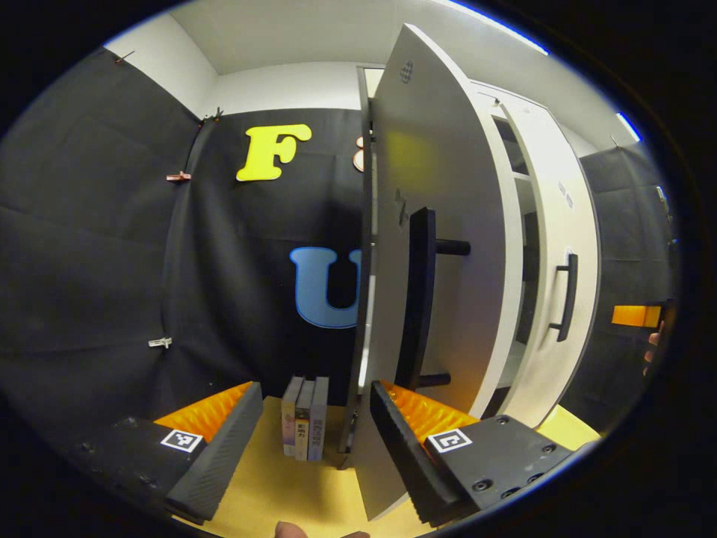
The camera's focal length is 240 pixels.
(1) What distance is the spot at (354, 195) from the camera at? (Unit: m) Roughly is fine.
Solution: Depth: 0.89 m.
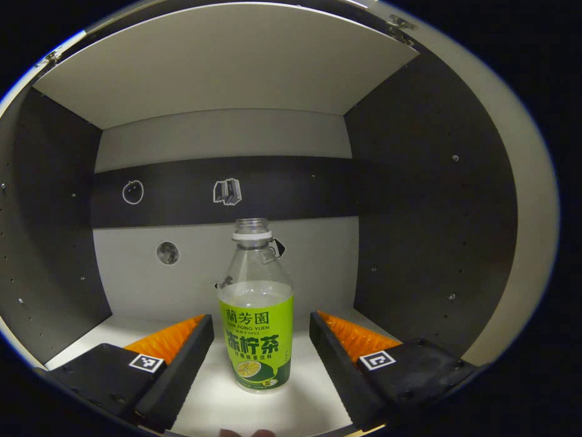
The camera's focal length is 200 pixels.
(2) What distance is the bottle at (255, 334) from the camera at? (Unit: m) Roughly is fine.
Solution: Depth: 0.13 m.
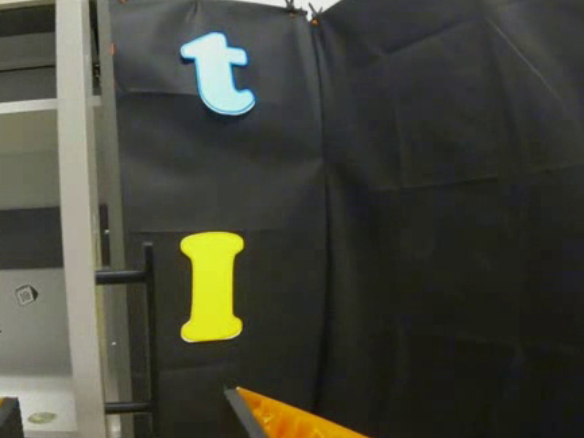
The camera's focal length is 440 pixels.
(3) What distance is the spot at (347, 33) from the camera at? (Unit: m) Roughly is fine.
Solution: Depth: 1.21 m.
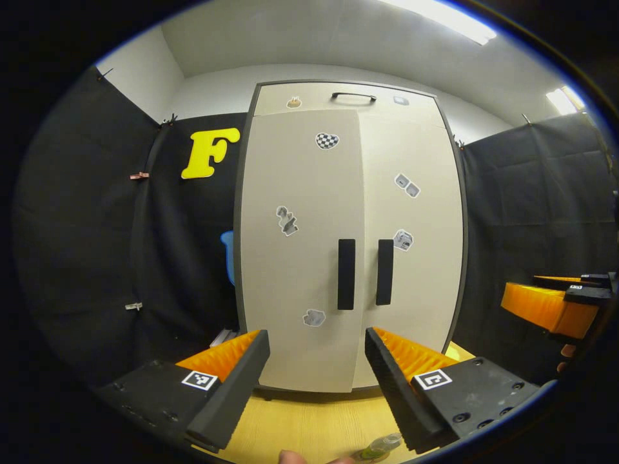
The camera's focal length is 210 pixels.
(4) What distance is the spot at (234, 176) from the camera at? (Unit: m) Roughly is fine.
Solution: Depth: 0.97 m.
